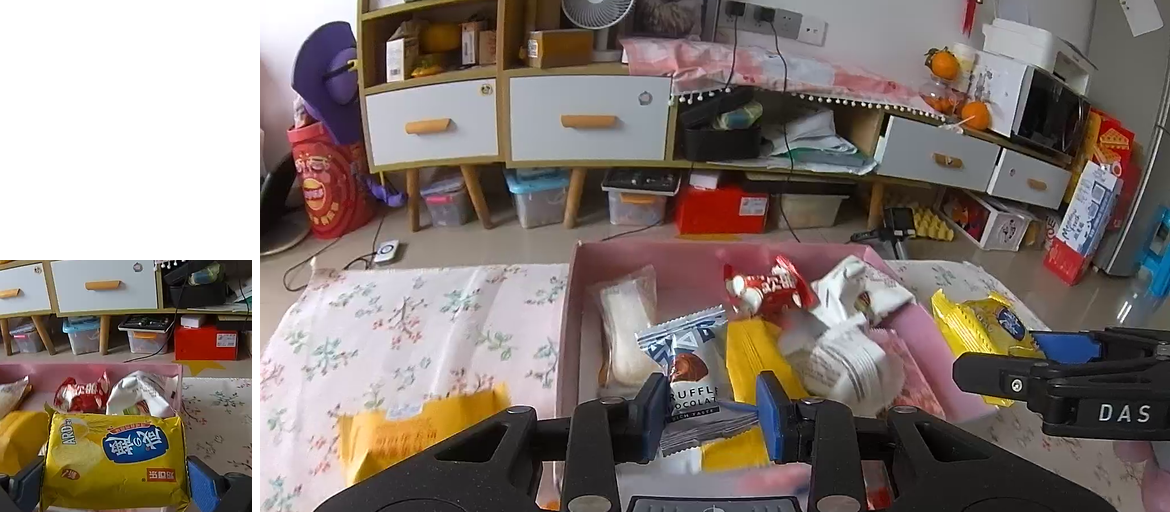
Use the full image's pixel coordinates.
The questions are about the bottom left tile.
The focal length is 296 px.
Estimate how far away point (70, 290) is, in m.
0.997
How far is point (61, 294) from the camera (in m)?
1.013
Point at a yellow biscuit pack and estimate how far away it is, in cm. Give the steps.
Location: (117, 460)
Opposite edges: (45, 461), (185, 463)
Size in pixels = sqrt((185 - 45)^2 + (463 - 461)^2) = 140 px
Real size: about 6.0 cm
Distance from the camera = focal length * real size / size in pixels = 296 * 6.0 / 140 = 12.7 cm
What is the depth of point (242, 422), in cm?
29.5
